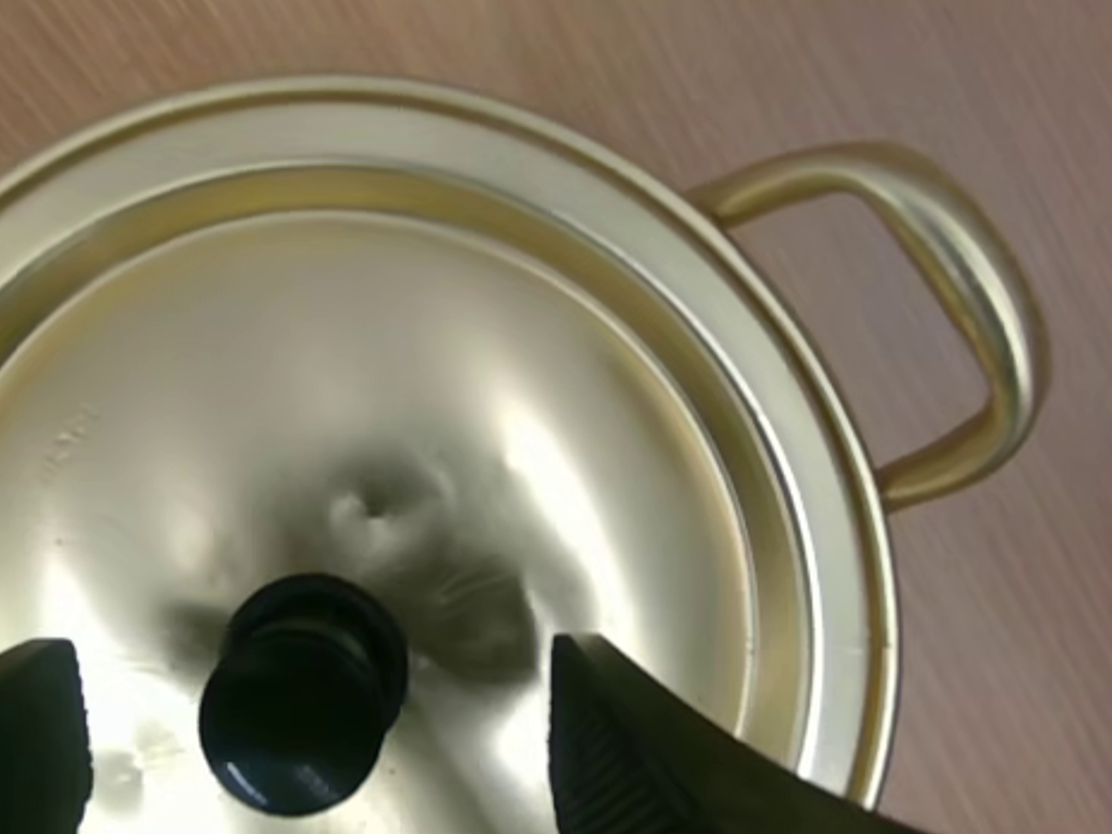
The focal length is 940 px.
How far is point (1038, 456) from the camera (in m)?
0.21
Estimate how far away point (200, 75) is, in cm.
20.5
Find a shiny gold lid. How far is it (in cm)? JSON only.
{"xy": [353, 413], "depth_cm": 14.3}
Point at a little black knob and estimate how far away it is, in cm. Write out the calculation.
Location: (300, 693)
Edges: (216, 661), (388, 730)
Size in the image = √((388 − 216)² + (730 − 661)²) = 185 px
Physical size ≈ 2.3 cm
Depth = focal length × physical size / size in the image = 940 × 2.3 / 185 = 11.7 cm
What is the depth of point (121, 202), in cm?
13.8
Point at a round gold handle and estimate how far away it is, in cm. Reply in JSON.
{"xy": [993, 305], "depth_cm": 11.2}
